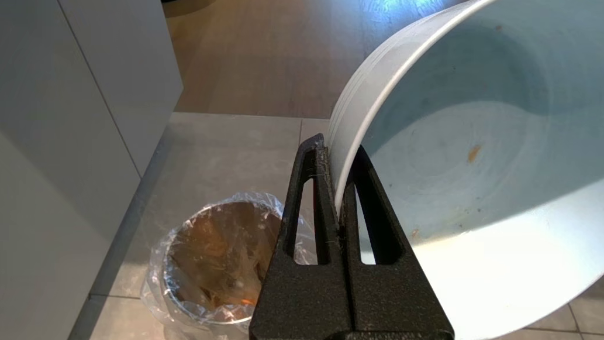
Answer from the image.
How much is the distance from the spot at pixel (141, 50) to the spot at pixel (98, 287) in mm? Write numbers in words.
Five hundred twenty-four millimetres

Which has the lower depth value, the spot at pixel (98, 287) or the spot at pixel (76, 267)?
The spot at pixel (76, 267)

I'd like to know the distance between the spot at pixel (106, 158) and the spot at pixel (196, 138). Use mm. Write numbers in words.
Three hundred eighty-nine millimetres

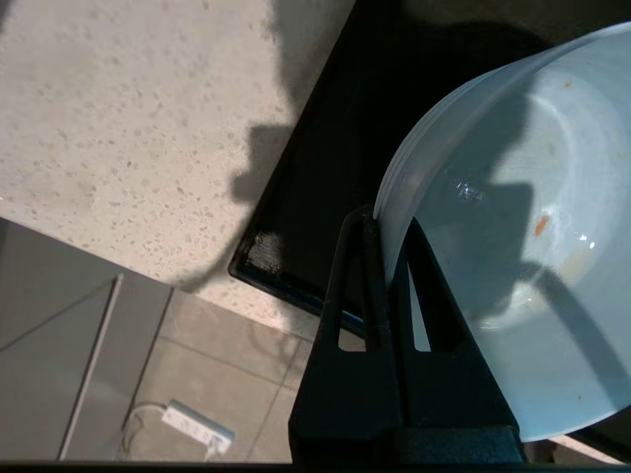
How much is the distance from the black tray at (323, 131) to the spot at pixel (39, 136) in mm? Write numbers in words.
One hundred sixty-two millimetres

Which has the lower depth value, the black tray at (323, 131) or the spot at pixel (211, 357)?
The black tray at (323, 131)

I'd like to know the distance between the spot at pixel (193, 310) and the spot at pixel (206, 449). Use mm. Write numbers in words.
Four hundred fifty-one millimetres

